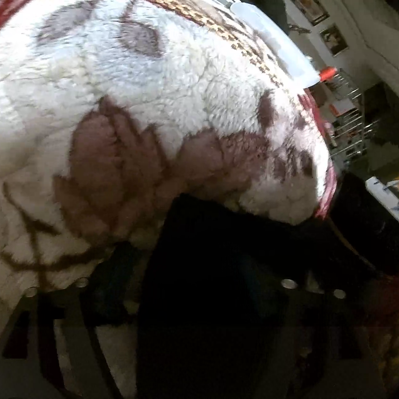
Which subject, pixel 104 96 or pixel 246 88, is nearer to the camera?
pixel 104 96

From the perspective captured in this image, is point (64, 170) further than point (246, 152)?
No

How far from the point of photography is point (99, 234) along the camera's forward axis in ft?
0.342

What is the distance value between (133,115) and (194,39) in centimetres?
6.0

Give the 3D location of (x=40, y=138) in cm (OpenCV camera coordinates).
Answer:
(-8.0, -3.1, 6.7)

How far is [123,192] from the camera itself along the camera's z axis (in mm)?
98

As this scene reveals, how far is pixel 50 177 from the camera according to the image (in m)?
0.079

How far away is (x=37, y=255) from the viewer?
0.080 m

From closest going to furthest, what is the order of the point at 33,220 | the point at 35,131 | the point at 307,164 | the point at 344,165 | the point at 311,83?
the point at 35,131
the point at 33,220
the point at 307,164
the point at 311,83
the point at 344,165

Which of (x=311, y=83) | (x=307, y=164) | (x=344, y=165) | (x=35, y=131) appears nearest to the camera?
(x=35, y=131)

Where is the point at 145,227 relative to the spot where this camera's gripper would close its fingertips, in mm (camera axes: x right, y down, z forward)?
(-22, -19, -18)

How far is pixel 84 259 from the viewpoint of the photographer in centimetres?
9.9

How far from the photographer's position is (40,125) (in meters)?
0.064

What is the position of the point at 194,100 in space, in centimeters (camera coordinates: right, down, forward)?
(-0.2, -5.2, 8.9)

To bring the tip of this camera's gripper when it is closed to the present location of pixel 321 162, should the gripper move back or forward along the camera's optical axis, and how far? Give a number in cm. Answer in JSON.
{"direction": "forward", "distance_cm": 2.2}

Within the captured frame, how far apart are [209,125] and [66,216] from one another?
99mm

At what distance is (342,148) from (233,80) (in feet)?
15.152

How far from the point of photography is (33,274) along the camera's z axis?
0.074 meters

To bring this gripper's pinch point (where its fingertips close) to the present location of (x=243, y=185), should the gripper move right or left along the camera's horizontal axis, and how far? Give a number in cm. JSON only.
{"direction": "right", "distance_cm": 3.9}

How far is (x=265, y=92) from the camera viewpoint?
0.348 ft

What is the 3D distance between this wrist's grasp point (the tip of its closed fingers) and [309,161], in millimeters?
126

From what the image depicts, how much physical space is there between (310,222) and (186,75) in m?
0.168

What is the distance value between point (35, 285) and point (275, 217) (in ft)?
0.595

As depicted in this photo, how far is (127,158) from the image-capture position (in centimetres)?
8.9

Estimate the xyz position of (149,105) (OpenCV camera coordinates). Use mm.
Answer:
(-23, -46, 82)

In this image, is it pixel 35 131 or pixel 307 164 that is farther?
pixel 307 164
